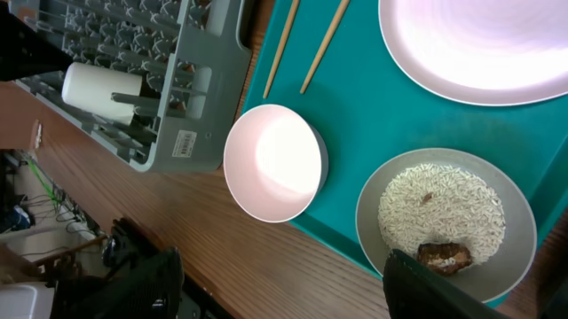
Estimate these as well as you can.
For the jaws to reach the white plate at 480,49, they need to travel 16.1 centimetres right, 5.6 centimetres up and 17.7 centimetres forward.
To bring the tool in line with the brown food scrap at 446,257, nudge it right.
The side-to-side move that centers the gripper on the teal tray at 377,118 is 9.3 centimetres right.
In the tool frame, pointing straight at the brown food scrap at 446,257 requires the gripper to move down.
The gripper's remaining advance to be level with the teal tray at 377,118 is 20.1 centimetres.
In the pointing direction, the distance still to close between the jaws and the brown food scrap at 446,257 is 10.4 centimetres.
